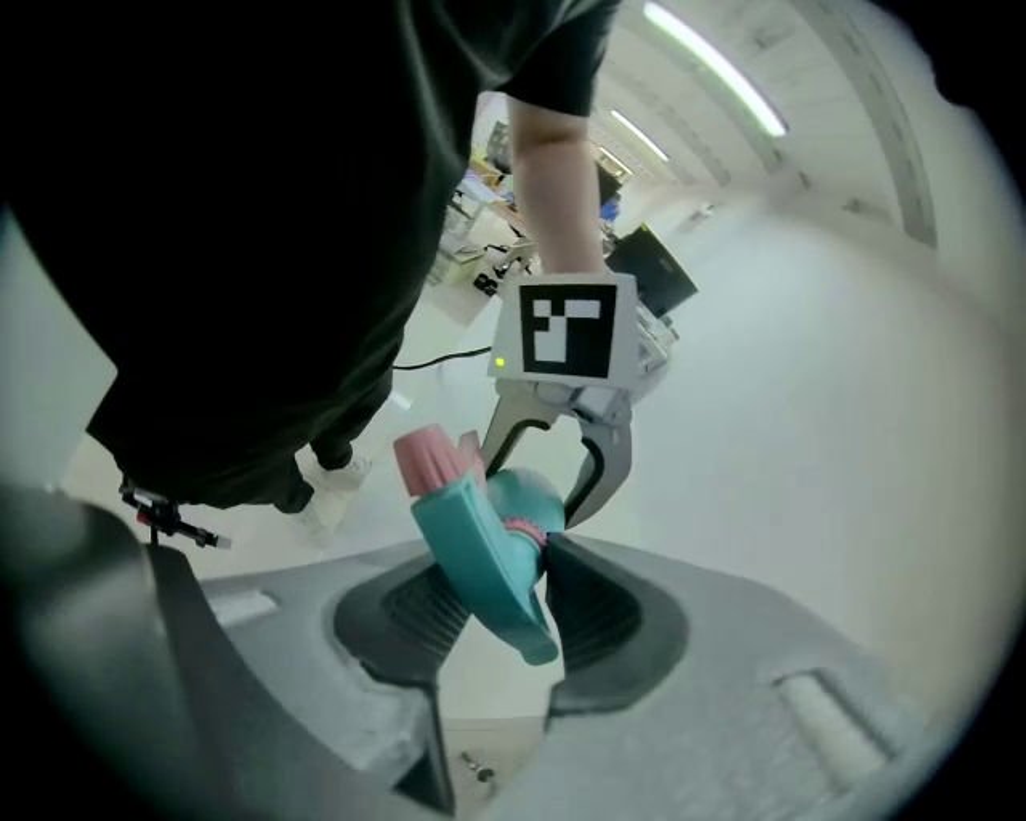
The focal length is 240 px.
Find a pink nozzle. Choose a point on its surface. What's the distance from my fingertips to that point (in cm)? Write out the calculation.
Where the fingertips would meet: at (500, 525), depth ≈ 10.7 cm
Pink nozzle: at (430, 461), depth ≈ 6.2 cm
Ahead = object depth - fingertip depth = 6.2 - 10.7 = -4.5 cm
Right of the fingertips ≈ -1.6 cm
Down from the fingertips ≈ -4.0 cm
Distance = sqrt(ahead^2 + right^2 + down^2) = sqrt((-4.5)^2 + (-1.6)^2 + (-4.0)^2) = 6.2 cm
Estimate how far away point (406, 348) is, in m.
1.285
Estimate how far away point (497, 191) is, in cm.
110.0
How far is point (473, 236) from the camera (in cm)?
219.7
